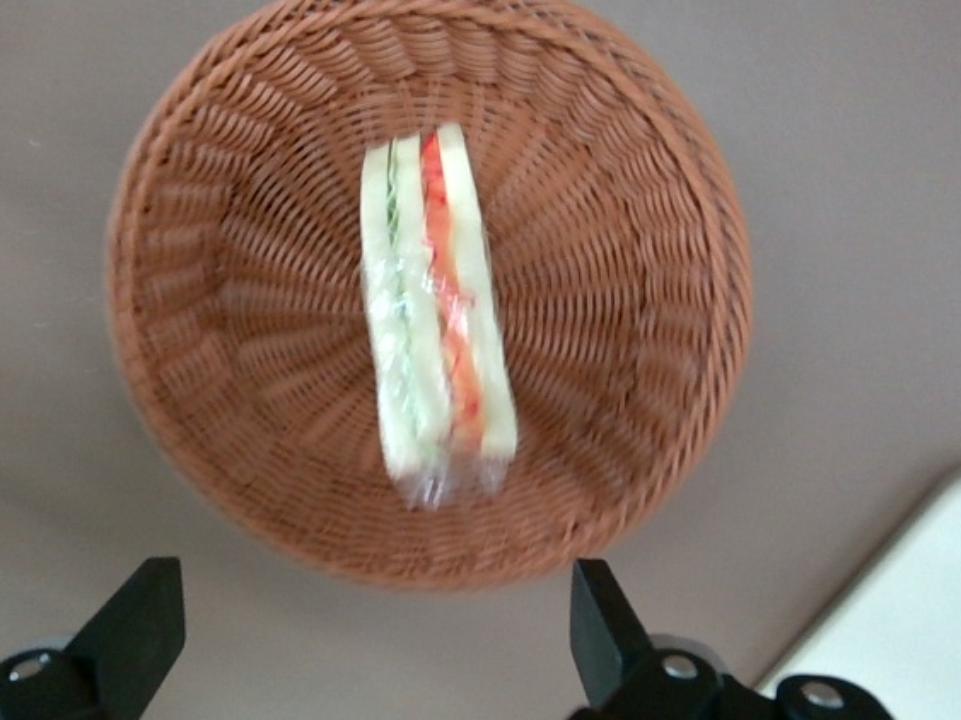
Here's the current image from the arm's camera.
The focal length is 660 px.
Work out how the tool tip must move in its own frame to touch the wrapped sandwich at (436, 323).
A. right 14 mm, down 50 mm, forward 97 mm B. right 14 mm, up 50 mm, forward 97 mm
B. right 14 mm, up 50 mm, forward 97 mm
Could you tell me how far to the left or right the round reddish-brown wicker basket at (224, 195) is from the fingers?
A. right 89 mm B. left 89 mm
B. left 89 mm
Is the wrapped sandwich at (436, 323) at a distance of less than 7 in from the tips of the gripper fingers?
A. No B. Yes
B. Yes
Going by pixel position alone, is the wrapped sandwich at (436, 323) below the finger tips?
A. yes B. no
B. no
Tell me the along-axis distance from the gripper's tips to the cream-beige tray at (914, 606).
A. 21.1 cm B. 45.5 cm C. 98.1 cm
A. 21.1 cm
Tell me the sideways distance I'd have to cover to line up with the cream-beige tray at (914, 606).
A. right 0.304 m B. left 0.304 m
A. right 0.304 m
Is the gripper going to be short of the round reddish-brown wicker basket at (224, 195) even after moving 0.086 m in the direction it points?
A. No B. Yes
B. Yes
